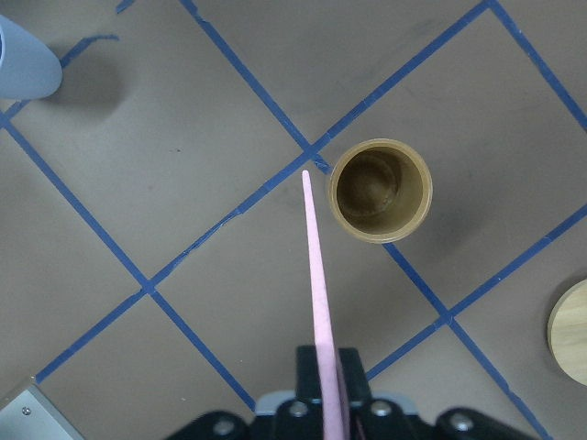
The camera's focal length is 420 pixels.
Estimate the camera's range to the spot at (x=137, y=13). 45.3 centimetres
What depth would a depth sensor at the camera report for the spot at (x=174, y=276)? 48.5 centimetres
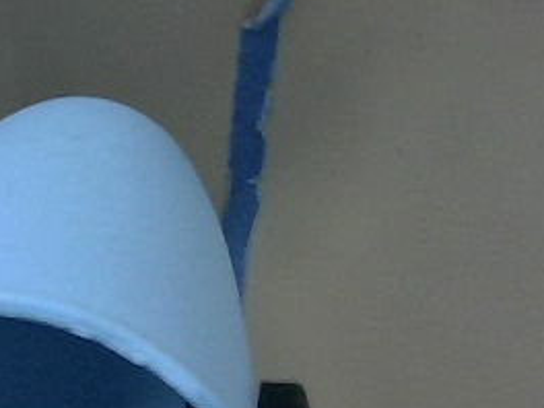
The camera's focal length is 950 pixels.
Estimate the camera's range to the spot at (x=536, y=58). 25.2 centimetres
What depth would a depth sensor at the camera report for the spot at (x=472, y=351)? 28.2 centimetres
